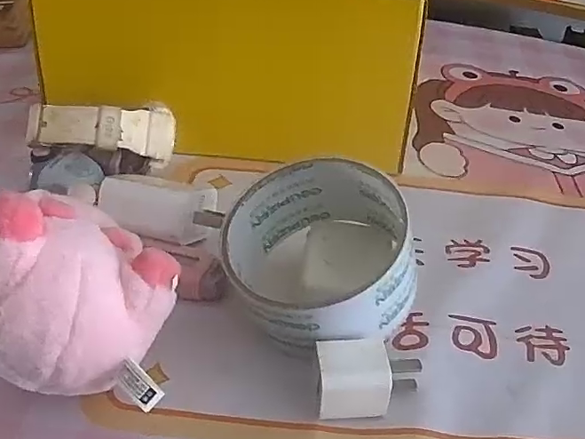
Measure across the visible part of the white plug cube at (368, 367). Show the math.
Real size ≈ 3.2 cm
Endpoints: (367, 339), (371, 417)
Size in pixels = sqrt((371 - 367)^2 + (417 - 339)^2) = 78 px
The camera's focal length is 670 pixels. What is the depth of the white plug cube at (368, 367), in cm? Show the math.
Distance from the camera = focal length * real size / size in pixels = 670 * 3.2 / 78 = 27.5 cm
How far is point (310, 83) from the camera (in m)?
0.370
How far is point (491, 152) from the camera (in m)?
0.449
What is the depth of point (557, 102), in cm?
52.8
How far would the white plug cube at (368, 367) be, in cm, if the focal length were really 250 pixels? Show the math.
Distance from the camera = focal length * real size / size in pixels = 250 * 3.2 / 78 = 10.3 cm
